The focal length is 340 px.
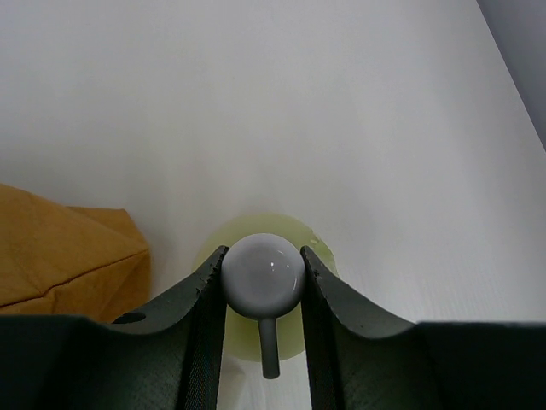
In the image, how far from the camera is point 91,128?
0.314 metres

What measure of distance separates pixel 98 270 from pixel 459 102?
344 mm

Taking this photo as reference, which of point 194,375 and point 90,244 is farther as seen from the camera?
point 90,244

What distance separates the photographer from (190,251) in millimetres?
284

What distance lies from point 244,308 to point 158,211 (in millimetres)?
203

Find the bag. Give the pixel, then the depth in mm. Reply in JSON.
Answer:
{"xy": [59, 248], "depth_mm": 180}

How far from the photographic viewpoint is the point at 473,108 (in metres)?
0.324

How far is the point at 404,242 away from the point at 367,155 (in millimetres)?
85

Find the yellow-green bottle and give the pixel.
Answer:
(322, 254)

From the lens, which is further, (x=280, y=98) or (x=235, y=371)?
(x=280, y=98)

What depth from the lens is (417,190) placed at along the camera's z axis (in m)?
0.300

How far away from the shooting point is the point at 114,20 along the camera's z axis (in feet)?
1.142

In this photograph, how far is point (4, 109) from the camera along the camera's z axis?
31.8 centimetres

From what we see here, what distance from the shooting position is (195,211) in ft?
0.962

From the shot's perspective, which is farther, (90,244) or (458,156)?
(458,156)

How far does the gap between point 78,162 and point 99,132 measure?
34mm

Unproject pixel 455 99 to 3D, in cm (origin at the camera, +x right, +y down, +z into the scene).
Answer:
(18.1, -10.7, 32.7)

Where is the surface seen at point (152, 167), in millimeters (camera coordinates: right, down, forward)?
(-110, -36, 303)

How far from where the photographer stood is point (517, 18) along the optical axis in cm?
35.2
